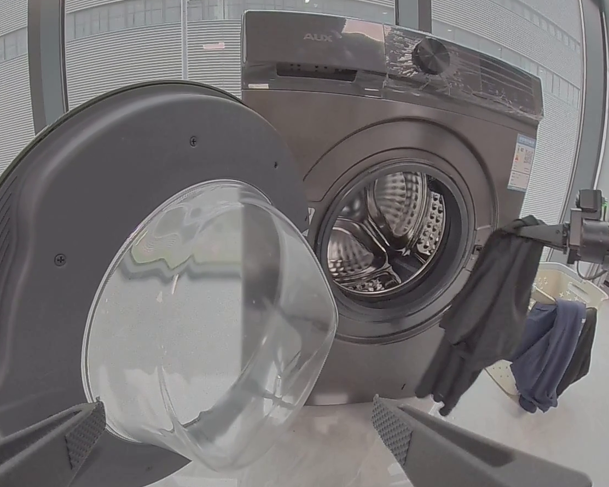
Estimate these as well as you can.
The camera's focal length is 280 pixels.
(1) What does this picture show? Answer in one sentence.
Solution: It shows a robot gripper holding a dark cloth beside an open front-loading washing machine.
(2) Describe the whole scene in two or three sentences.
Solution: A dark front-loading washing machine stands in front of large windows with its round door swung wide open. On the right, a gripper holds a dark piece of cloth near the opening, and a light-coloured basket with more dark and blue clothes hanging over its side sits behind it. Two gripper jaws show at the bottom of the picture.
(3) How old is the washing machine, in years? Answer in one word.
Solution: Unknown
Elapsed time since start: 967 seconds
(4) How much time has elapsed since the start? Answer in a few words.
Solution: 967 seconds
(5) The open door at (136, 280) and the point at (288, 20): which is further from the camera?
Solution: The point at (288, 20).
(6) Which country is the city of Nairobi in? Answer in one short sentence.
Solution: Nairobi is in Kenya.
